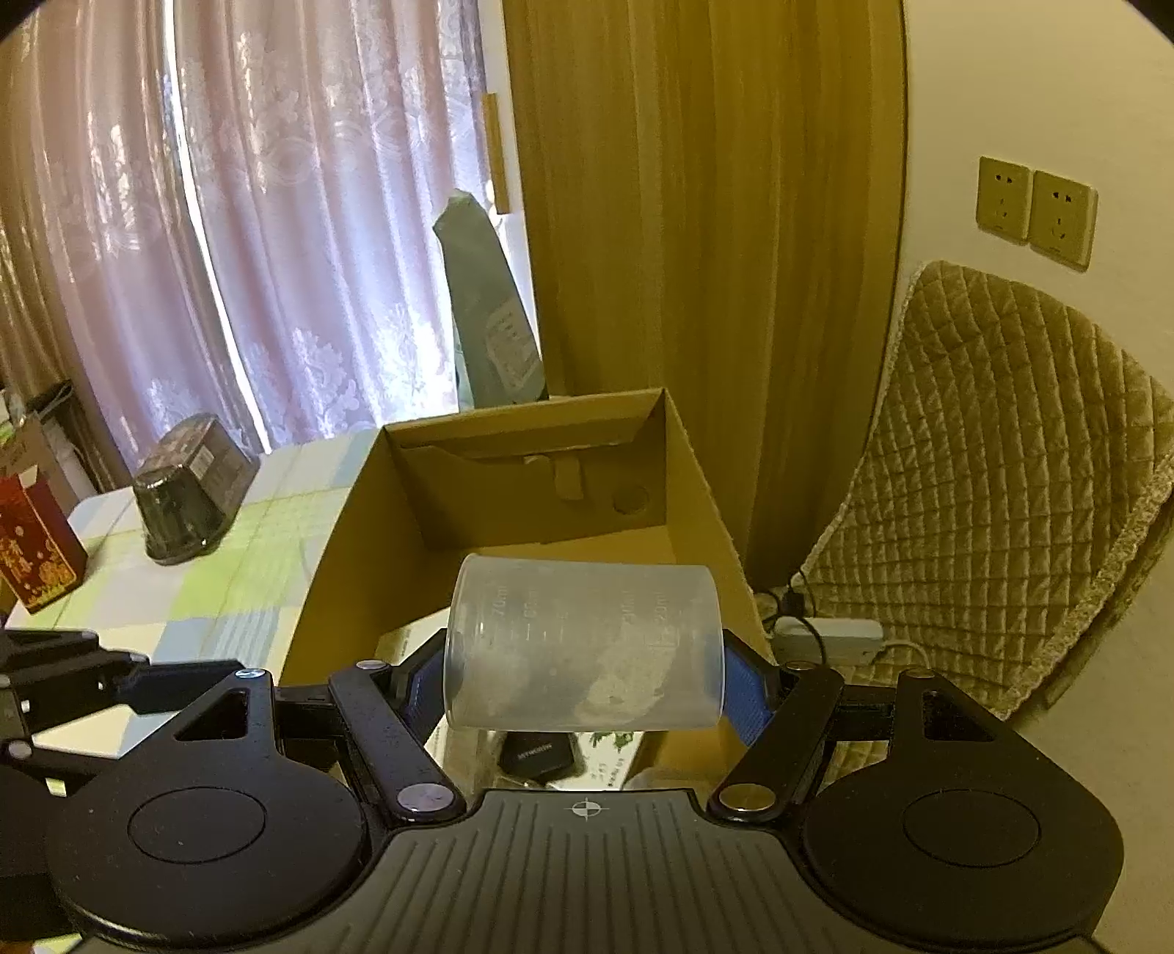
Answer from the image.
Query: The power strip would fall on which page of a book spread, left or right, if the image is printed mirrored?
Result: left
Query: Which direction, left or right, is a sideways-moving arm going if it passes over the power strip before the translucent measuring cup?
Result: left
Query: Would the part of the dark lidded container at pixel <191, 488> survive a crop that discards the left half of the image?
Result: no
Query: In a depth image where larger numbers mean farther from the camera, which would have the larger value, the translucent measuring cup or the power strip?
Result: the power strip
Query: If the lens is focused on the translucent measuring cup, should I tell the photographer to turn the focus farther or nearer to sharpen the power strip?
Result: farther
